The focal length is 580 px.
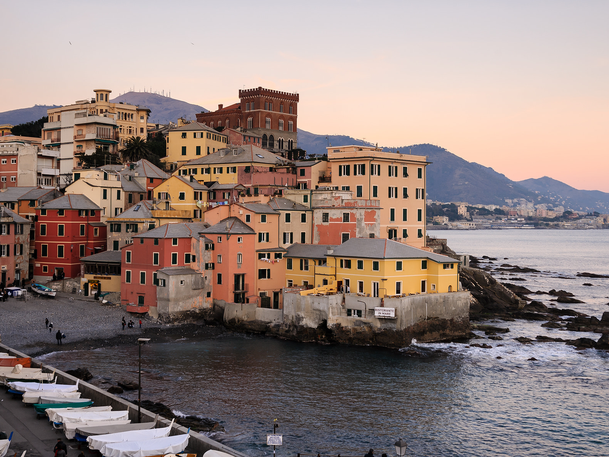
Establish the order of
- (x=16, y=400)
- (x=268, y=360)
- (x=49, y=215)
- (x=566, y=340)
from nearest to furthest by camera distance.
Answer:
(x=16, y=400), (x=268, y=360), (x=566, y=340), (x=49, y=215)

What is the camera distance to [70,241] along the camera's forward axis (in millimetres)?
73641

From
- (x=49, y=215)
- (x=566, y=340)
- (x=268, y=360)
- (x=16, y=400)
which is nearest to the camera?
(x=16, y=400)

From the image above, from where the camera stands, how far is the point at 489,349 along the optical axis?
55.8m

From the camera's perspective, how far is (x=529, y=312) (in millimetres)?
77653

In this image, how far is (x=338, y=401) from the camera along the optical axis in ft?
134

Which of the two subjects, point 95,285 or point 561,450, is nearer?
point 561,450

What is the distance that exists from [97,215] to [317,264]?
32113 mm

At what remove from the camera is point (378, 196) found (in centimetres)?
7497

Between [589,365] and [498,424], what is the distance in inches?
742

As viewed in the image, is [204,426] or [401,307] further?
[401,307]

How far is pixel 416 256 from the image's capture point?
57877 mm

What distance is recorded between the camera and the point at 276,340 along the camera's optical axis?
58155mm

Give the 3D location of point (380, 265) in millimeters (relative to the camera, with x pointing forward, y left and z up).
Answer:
(56222, -7415, -3647)

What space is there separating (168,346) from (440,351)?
25585 mm

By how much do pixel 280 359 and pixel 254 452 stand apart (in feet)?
62.8

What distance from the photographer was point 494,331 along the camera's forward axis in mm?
64760

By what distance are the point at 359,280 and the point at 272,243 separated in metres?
12.9

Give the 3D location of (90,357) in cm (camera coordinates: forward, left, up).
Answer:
(5010, 1833, -1101)

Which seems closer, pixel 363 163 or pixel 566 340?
pixel 566 340

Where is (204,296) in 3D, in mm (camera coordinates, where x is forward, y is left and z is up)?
(63554, 10915, -7446)

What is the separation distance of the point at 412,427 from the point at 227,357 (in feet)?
65.4

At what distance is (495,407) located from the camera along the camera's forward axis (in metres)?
41.0
